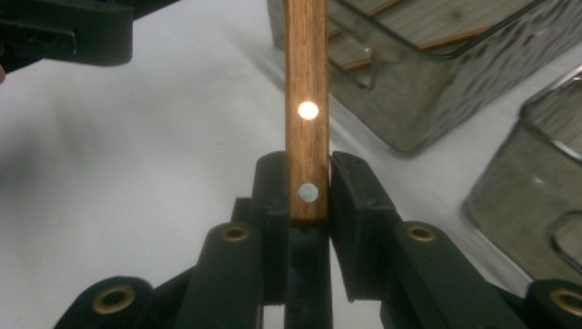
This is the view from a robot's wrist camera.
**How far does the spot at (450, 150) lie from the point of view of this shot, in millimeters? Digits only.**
206

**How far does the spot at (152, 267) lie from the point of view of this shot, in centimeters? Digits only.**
18.2

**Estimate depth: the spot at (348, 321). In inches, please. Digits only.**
6.3

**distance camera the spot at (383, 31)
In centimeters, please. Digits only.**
15.5

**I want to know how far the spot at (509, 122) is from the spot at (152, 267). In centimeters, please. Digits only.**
22.8

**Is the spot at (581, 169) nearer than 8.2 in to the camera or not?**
yes

